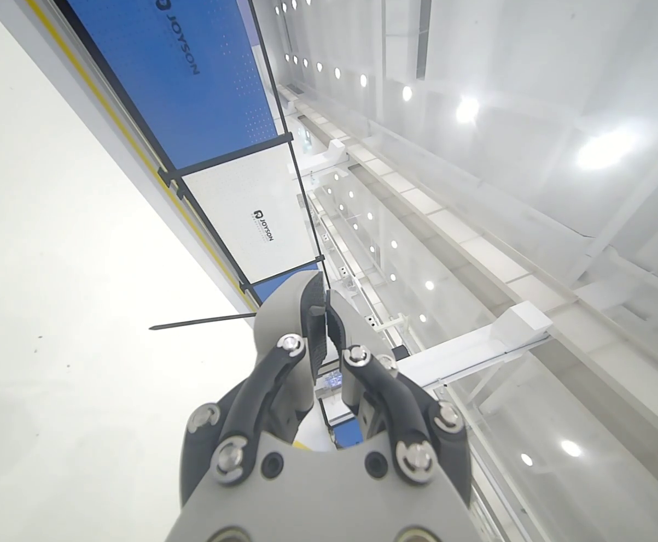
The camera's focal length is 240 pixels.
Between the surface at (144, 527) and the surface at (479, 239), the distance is 3.647 metres.
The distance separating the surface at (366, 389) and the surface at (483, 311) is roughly 3.857 metres.
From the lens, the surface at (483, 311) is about 3.324 metres away.
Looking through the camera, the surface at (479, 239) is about 3.158 metres away.
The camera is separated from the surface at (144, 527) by 0.194 metres.
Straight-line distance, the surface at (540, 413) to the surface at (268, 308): 4.143 metres.
